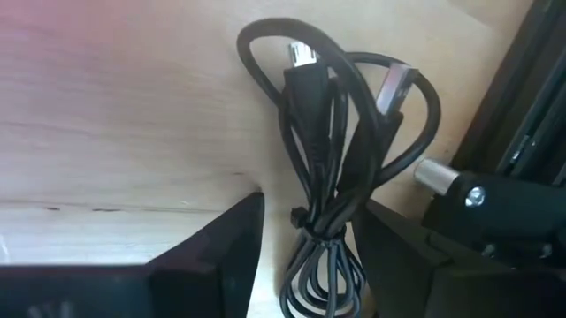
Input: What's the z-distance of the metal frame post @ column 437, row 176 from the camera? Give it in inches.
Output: Roughly 4.9 in.
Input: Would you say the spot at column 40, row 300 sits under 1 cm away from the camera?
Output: Nope
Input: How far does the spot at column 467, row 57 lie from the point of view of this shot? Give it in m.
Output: About 0.101 m.
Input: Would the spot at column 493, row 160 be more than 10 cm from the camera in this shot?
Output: Yep
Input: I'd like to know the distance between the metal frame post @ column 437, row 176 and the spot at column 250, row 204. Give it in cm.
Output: The distance is about 8.6 cm.
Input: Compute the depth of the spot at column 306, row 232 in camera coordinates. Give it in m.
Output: 0.092 m or so.
